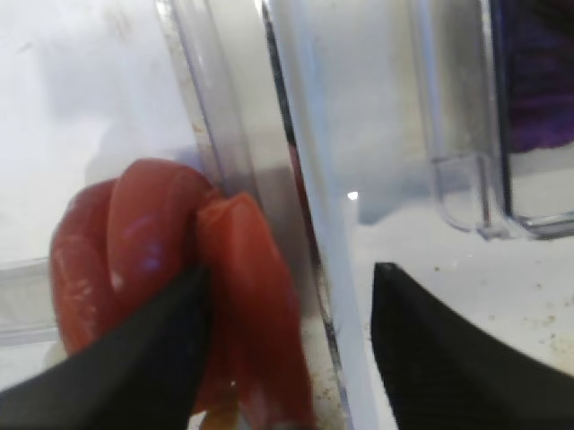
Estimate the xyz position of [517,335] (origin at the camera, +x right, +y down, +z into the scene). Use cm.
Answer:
(8.6, 5.3, 16.7)

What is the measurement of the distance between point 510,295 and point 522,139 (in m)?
0.06

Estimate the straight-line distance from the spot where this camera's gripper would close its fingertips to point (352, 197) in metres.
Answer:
0.05

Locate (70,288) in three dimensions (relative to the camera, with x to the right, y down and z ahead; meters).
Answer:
(-0.054, 0.024, 0.110)

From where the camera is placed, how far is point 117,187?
0.399 ft

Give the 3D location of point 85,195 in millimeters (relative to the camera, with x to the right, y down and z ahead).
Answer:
(-59, 0, 128)

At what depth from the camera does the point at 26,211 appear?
0.17 meters

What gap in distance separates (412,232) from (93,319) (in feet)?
0.34

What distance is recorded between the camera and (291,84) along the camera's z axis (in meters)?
0.14

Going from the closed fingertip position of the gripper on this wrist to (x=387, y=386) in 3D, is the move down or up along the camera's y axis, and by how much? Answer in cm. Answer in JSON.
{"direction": "down", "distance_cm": 1.8}

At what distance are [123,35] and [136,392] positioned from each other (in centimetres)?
11.6

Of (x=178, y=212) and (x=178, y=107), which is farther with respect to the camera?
(x=178, y=107)

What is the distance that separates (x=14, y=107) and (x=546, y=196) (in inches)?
7.25

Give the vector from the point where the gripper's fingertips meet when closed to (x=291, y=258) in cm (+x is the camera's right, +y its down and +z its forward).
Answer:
(0.0, -0.4, 4.4)

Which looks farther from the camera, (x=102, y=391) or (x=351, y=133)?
(x=351, y=133)

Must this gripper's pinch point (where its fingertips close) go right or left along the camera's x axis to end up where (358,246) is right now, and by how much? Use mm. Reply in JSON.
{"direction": "right", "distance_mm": 25}

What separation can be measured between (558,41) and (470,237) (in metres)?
0.07

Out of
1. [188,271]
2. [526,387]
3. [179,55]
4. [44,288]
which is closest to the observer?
[526,387]

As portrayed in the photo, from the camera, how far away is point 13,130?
157mm

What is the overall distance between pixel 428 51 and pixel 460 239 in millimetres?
66

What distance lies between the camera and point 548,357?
0.558ft

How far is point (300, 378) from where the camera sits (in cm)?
10.8

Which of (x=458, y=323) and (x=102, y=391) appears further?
(x=458, y=323)

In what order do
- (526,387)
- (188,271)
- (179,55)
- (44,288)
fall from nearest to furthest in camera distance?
(526,387), (188,271), (179,55), (44,288)

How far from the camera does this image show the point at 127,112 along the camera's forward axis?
152 millimetres

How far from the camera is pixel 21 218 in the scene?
0.557 ft

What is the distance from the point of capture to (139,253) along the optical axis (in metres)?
0.11
